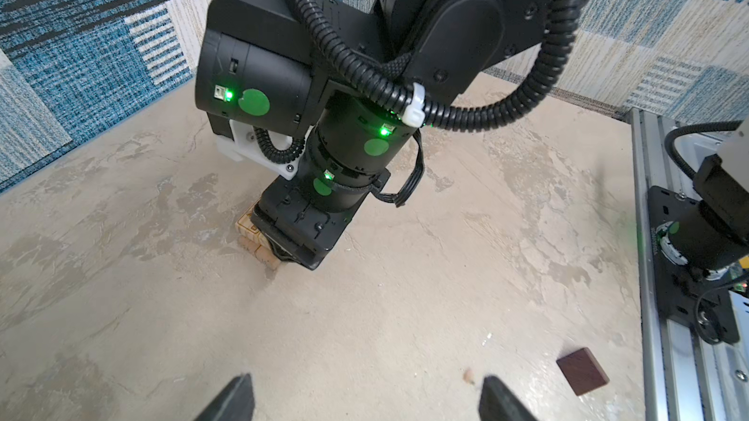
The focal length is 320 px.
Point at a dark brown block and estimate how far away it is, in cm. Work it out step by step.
Position in the image: (579, 366)
Endpoints: (567, 380), (597, 362)
Apparent size = sqrt((597 - 567)^2 + (380 - 362)^2) = 35 px
True size ≈ 3.1 cm
Distance = focal length * true size / apparent size = 320 * 3.1 / 35 = 28.3 cm
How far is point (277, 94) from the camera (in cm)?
16.1
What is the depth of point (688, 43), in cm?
51.3
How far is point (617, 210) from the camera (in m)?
0.439
